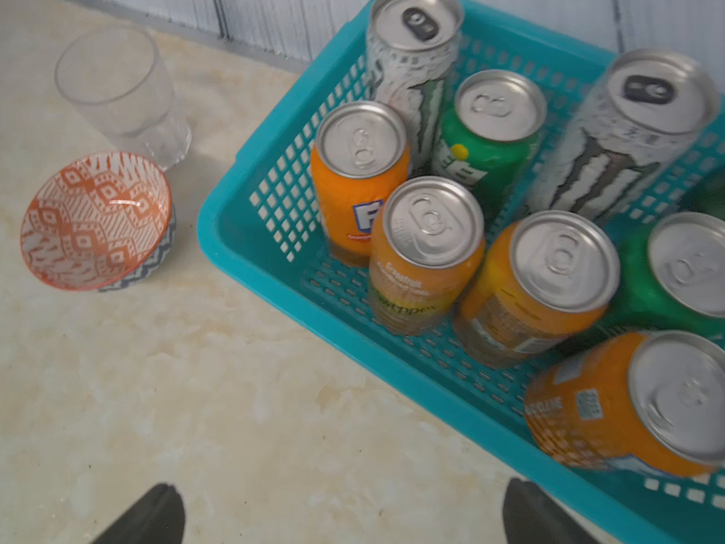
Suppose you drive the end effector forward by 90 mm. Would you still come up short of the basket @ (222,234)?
yes
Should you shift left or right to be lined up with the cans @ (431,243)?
right
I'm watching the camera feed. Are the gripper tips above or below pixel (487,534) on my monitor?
above
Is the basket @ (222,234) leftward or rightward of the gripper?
left
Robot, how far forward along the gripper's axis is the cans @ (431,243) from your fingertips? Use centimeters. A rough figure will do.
13
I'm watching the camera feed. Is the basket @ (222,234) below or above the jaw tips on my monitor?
above
